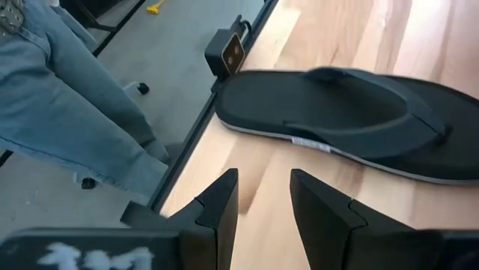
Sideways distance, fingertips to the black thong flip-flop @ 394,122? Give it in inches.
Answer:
Right 4.6 in.
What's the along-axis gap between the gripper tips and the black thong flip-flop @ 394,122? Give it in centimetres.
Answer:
9.3 cm.
